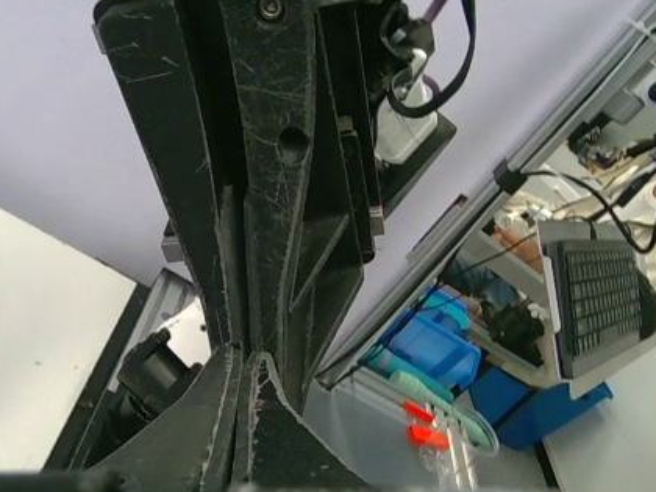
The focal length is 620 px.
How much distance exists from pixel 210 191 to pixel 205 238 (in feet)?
0.040

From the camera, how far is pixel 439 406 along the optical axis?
1068 millimetres

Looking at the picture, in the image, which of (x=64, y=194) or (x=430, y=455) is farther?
(x=430, y=455)

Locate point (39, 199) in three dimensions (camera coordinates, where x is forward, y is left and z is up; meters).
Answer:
(0.828, 0.402, 0.067)

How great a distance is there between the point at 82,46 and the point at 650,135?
0.665 m

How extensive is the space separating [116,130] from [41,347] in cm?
29.6

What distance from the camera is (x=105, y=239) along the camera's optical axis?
85.8 centimetres

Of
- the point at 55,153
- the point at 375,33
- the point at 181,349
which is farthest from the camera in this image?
the point at 55,153

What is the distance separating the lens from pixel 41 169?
2.647 feet

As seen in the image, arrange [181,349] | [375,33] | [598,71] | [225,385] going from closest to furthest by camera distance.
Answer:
[225,385]
[375,33]
[181,349]
[598,71]

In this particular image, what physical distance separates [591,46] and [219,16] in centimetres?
65.5

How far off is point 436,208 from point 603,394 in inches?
93.83

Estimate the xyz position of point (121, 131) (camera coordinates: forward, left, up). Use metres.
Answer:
(0.782, 0.267, 0.147)

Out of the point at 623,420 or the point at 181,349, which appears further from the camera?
the point at 623,420

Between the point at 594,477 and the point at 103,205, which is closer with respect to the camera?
the point at 103,205

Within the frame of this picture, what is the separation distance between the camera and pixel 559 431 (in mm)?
2968

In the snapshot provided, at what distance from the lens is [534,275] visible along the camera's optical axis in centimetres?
87.8

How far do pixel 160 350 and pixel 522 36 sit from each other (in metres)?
0.515

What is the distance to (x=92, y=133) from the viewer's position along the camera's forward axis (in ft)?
2.568

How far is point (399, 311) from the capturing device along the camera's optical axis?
0.870 meters

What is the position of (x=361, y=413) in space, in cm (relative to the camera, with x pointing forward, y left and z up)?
(93.4, -5.1, -25.6)

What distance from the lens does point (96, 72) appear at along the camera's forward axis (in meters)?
0.746

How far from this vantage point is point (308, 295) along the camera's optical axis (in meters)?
0.183
